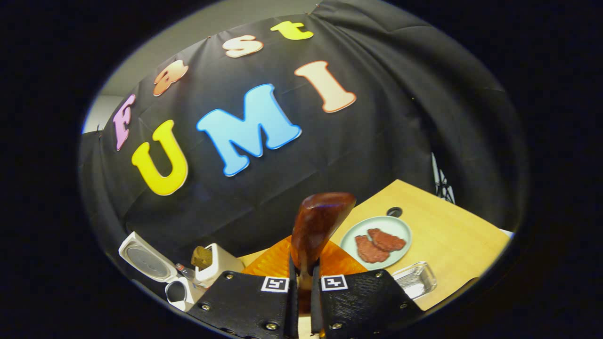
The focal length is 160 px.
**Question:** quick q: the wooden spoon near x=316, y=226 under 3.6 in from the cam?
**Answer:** yes

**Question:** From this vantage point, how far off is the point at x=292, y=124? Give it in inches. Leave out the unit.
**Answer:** 21.8

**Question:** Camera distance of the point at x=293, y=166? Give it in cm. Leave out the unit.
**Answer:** 57.5

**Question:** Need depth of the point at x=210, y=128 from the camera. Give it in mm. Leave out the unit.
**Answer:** 490

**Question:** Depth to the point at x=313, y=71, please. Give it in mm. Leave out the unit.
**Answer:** 528

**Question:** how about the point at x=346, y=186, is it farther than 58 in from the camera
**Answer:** no

